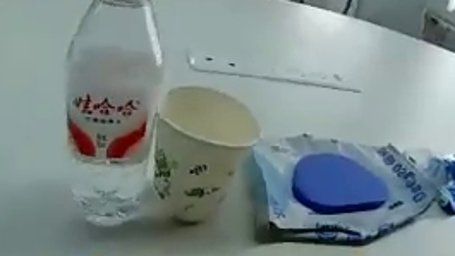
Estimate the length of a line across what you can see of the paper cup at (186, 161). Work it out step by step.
Actual span ≈ 8.8 cm
Edges: (165, 200), (224, 93)
Span in pixels = √((224 − 165)² + (200 − 93)²) = 122 px
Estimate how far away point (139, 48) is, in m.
0.180
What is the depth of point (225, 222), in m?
0.275
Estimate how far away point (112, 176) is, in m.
0.216
